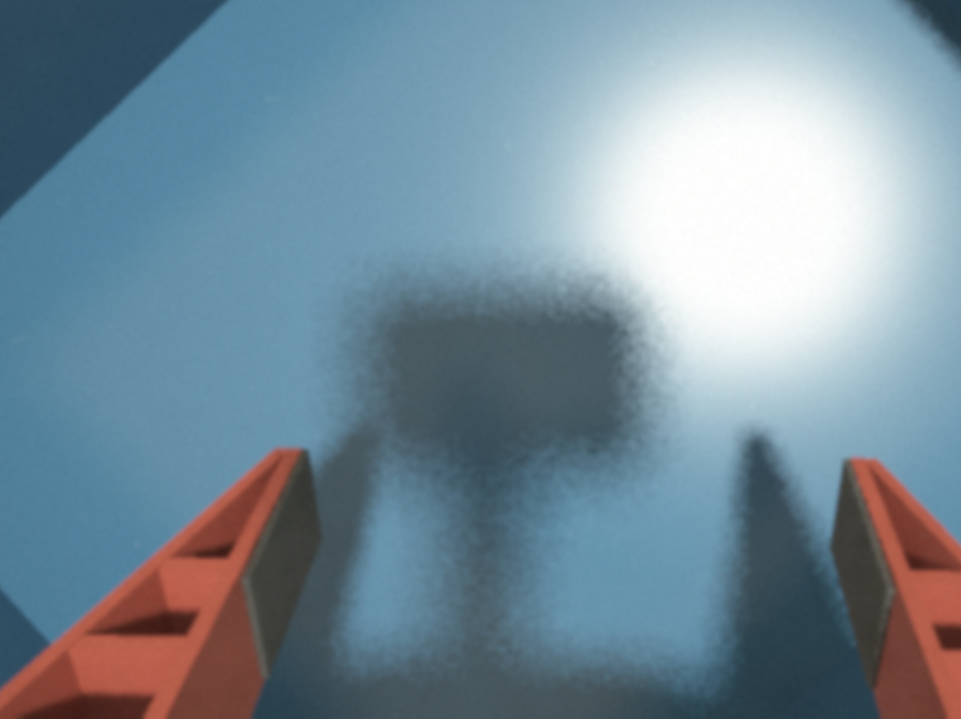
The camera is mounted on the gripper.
What is the Euclidean distance from the gripper fingertips to the bin located at (591, 266)? Answer: Something like 6.7 centimeters.
Can you confirm the jaws are lined up with the point at (933, 211) to within 4 centimeters? (yes/no) Answer: no
The point at (933, 211) — depth? Answer: Approximately 18.3 centimeters.
